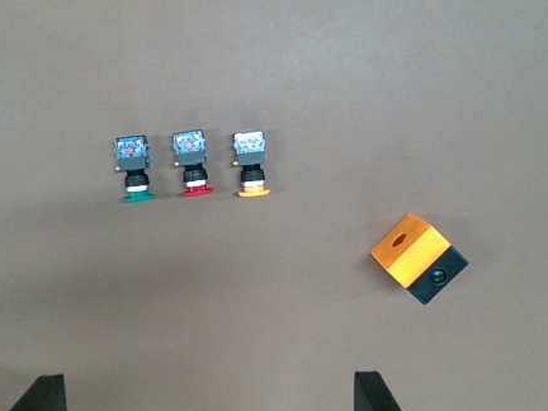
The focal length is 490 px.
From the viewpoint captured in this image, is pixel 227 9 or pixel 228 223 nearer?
pixel 227 9

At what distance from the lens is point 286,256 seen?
2.090 ft

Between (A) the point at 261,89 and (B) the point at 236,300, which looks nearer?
(A) the point at 261,89

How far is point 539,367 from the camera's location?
695 mm

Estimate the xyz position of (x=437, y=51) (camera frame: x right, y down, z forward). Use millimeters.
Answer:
(195, -185, 599)

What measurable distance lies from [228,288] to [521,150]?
0.409 metres

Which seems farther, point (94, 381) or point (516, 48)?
point (94, 381)

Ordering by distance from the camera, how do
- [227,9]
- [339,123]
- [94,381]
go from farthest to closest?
[94,381]
[339,123]
[227,9]

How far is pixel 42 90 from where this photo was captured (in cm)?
57.2

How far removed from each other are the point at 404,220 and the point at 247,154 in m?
0.217

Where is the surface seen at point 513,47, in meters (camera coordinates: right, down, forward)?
(0.287, -0.190, 0.605)

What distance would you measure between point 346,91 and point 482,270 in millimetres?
296

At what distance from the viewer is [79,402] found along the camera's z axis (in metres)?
0.653

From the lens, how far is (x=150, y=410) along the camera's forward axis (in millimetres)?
665

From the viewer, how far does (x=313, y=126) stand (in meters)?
0.607

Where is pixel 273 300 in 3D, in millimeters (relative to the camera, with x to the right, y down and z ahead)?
(-1, 124, 648)

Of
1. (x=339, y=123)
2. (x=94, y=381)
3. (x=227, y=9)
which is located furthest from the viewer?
(x=94, y=381)

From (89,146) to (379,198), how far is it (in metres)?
0.368

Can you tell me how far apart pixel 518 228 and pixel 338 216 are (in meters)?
0.236

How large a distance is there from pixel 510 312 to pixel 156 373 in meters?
0.483

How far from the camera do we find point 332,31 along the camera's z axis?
1.919 feet

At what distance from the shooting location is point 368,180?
625 millimetres

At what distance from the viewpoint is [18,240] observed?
0.604 meters
